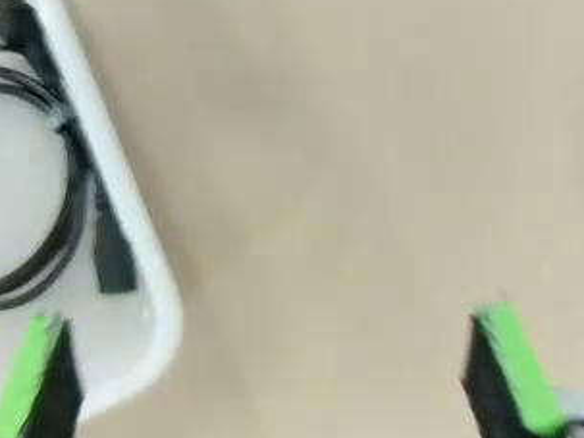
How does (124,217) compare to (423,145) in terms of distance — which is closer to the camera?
(124,217)

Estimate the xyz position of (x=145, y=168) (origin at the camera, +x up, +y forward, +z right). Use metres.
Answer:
(0.030, 0.428, -0.091)

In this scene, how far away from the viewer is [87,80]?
0.326 m

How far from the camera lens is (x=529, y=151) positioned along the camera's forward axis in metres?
0.440

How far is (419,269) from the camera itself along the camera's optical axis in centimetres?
43.2

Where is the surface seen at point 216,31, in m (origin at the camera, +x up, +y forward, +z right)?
(0.119, 0.434, -0.048)

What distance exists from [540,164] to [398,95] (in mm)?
106

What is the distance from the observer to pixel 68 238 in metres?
0.396

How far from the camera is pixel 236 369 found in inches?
16.65

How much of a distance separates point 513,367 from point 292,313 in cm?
31.4

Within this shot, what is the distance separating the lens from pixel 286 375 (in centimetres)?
42.4

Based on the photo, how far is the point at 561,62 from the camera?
0.444m

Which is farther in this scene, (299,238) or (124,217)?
(299,238)

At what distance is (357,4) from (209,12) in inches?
3.83

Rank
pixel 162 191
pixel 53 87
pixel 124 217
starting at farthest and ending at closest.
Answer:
pixel 162 191
pixel 53 87
pixel 124 217

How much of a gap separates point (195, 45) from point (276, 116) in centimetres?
7.0

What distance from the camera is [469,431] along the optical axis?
0.428 m

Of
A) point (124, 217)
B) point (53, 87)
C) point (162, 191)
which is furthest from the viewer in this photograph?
point (162, 191)

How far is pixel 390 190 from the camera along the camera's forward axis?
17.08 inches

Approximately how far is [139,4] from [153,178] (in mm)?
115

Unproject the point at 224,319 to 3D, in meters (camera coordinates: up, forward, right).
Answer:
(-0.062, 0.424, -0.041)

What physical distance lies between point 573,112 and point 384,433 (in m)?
0.244
